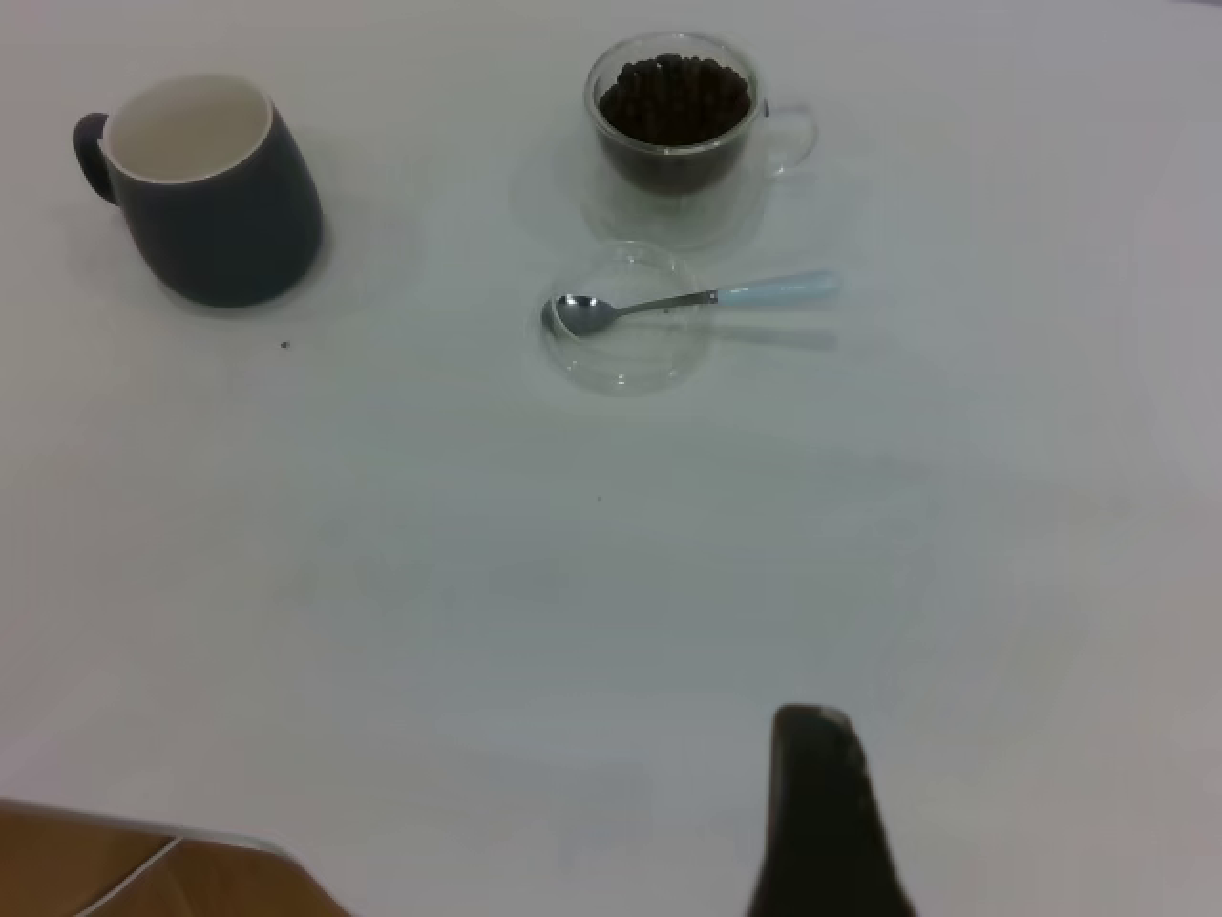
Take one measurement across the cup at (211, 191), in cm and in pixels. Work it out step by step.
Actual size ≈ 8.8 cm
Edges: (130, 228), (298, 153)
Size in the image = √((298 - 130)² + (228 - 153)²) = 184 px
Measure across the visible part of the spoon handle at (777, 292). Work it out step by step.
Actual size ≈ 6.3 cm
Edges: (719, 303), (839, 282)
Size in the image = √((839 - 719)² + (303 - 282)²) = 122 px
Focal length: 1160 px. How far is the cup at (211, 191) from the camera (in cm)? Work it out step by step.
Distance = focal length × actual size / size in the image = 1160 × 8.8 / 184 = 55.5 cm
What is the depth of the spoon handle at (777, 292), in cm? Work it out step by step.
Distance = focal length × actual size / size in the image = 1160 × 6.3 / 122 = 59.9 cm
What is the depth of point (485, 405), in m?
0.571
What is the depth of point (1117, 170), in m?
0.634
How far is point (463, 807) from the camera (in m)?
0.469
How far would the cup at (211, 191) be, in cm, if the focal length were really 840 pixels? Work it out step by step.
Distance = focal length × actual size / size in the image = 840 × 8.8 / 184 = 40.2 cm
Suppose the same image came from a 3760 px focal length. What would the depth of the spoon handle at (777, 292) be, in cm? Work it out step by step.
Distance = focal length × actual size / size in the image = 3760 × 6.3 / 122 = 194.2 cm
